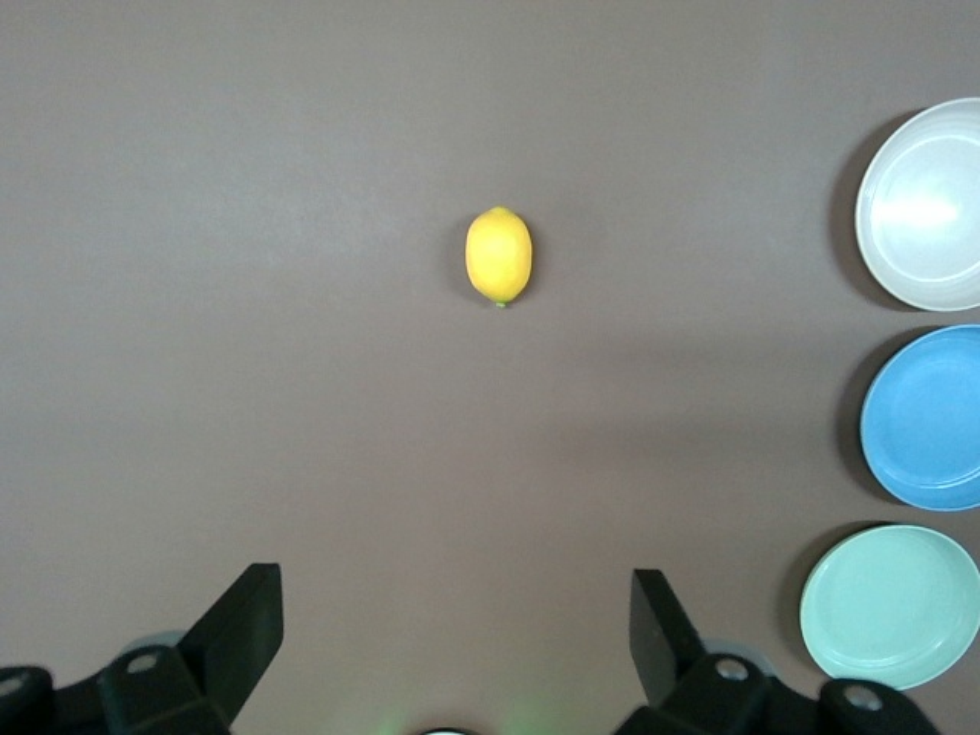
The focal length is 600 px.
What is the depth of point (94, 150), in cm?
57.6
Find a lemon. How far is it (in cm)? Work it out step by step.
Location: (498, 238)
Opposite edges: (499, 207), (499, 305)
Apparent size = 305 - 207 = 98 px
True size ~ 9.1 cm
Distance = focal length * true size / apparent size = 600 * 9.1 / 98 = 55.7 cm
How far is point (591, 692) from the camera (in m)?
0.684
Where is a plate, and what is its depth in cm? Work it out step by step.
Location: (916, 213)
Opposite edges: (917, 115), (917, 307)
Apparent size = 307 - 115 = 192 px
True size ~ 18.1 cm
Distance = focal length * true size / apparent size = 600 * 18.1 / 192 = 56.6 cm
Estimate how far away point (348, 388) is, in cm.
61.9
